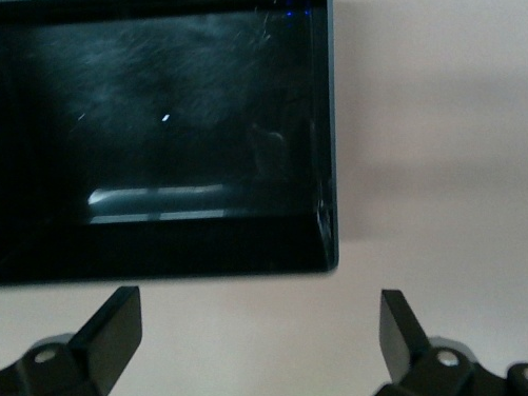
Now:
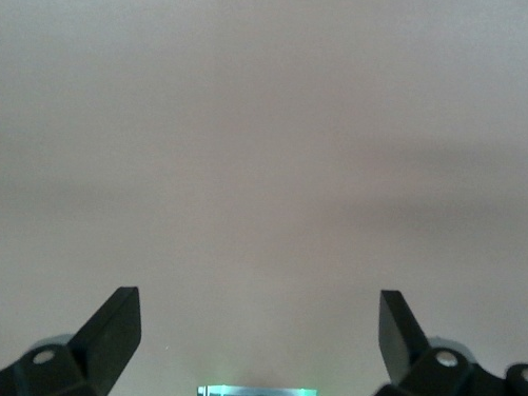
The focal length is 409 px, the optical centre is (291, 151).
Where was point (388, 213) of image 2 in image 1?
[381, 245]
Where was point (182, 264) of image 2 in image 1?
hidden
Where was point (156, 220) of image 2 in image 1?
hidden
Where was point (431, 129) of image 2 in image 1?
[431, 136]
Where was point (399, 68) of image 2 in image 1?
[382, 60]
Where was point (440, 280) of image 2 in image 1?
[454, 319]
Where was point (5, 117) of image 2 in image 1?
out of view
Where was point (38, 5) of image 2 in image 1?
out of view
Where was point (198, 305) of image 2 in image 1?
[162, 360]
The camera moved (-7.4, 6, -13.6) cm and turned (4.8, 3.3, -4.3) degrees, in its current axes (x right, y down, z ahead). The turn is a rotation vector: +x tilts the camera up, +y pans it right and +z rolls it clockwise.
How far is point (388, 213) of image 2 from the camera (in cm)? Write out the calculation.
Same point in image 1: (381, 245)
Lens distortion: small
With the camera's turn undone = (381, 245) rotated by (-4.8, -3.3, 4.3) degrees = (350, 286)
Shift in y = 286 - 213 = 73 px
Pixels from centre = 286 - 151 = 135 px
Depth = (focal length · move down - pixels from centre · move ahead) / shift = (409 · 6 - 135 · (-13.6)) / 73 = (2454 - (-1836)) / 73 = 4290 / 73 = 58.8 cm
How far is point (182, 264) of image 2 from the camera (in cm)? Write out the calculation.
Same point in image 1: hidden, so can't triangulate
Estimated depth ≈ 60.1 cm
